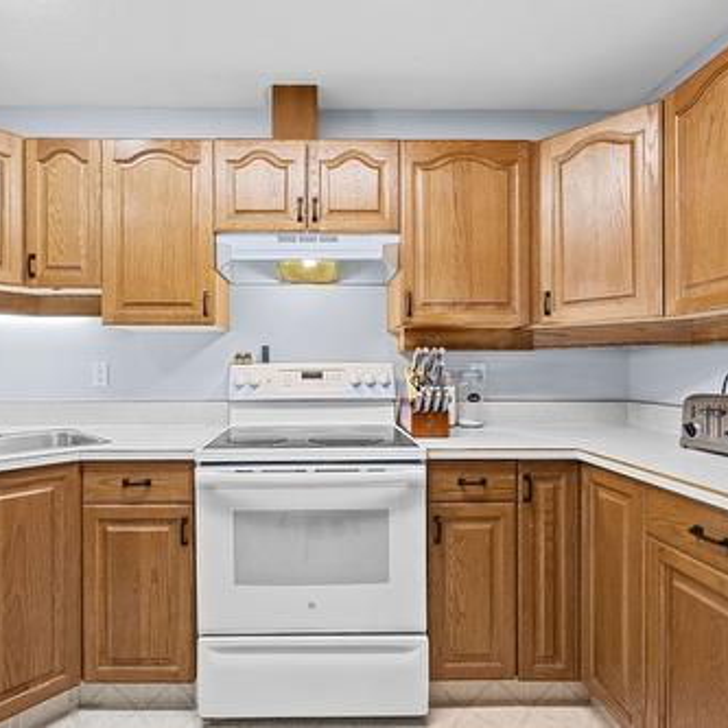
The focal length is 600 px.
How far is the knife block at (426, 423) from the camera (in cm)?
234.6
